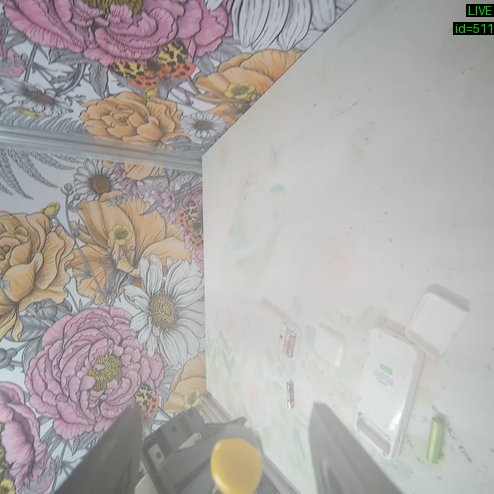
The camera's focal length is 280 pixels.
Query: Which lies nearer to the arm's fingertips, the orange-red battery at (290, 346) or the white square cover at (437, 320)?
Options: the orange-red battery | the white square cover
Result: the white square cover
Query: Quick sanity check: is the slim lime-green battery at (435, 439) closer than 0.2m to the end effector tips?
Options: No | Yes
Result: No
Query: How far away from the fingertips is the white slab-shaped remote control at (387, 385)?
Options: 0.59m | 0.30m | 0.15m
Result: 0.30m
